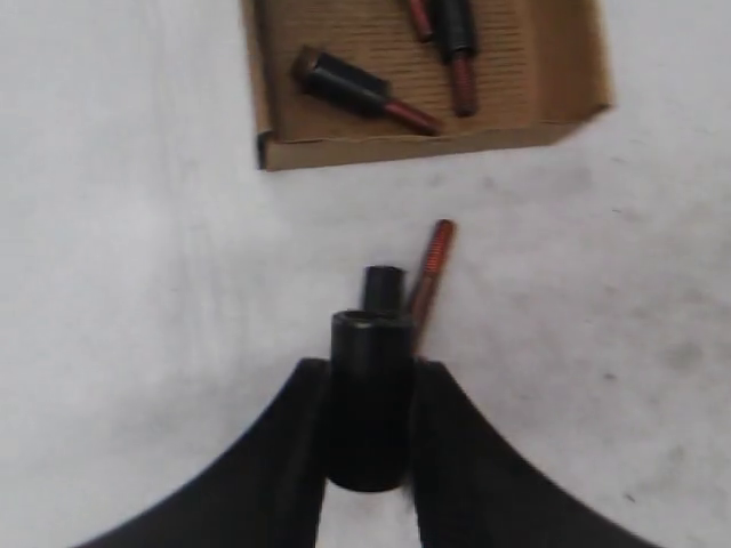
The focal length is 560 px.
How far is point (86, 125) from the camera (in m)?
0.25
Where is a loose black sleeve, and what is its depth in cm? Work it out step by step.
Location: (385, 284)
Edges: (363, 286), (402, 292)
Apparent span = sqrt((402 - 363)^2 + (292 - 286)^2) = 39 px
Physical span ≈ 1.7 cm
Depth = focal length * physical span / apparent span = 560 * 1.7 / 39 = 24.4 cm
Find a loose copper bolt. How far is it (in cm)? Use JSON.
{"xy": [428, 287], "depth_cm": 25.9}
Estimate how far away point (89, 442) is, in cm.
22.8
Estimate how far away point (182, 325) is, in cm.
24.3
